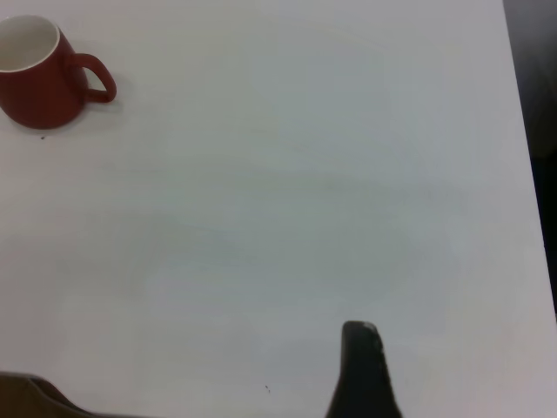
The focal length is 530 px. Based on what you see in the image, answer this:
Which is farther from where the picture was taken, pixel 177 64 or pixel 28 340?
pixel 177 64

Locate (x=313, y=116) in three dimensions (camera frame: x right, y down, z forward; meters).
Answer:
(0.045, -0.109, 0.591)

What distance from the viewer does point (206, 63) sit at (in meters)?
0.627

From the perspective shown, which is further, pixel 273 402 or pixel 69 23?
pixel 69 23

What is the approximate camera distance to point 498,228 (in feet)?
1.725

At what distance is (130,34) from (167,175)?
21.2 cm

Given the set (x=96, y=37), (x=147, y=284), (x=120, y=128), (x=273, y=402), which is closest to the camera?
(x=273, y=402)

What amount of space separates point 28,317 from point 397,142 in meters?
0.404

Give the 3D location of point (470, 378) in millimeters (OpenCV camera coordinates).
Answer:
(168, 141, 456)

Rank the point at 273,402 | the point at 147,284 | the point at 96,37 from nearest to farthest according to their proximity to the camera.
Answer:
the point at 273,402 < the point at 147,284 < the point at 96,37

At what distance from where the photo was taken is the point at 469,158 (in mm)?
566

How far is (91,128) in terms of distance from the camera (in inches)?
22.81

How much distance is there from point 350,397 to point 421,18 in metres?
0.660

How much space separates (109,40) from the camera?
64.3 cm

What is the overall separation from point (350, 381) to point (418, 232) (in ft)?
1.456

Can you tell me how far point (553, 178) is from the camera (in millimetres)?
783

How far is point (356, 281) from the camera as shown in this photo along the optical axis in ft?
1.630

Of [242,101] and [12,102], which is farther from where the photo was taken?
[242,101]

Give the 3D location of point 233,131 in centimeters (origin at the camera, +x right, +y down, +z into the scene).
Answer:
(-4.4, -9.0, 58.0)

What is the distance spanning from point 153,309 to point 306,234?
0.528ft

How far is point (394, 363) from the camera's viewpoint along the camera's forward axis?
461mm

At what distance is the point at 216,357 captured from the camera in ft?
1.515

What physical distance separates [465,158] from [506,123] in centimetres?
7.2
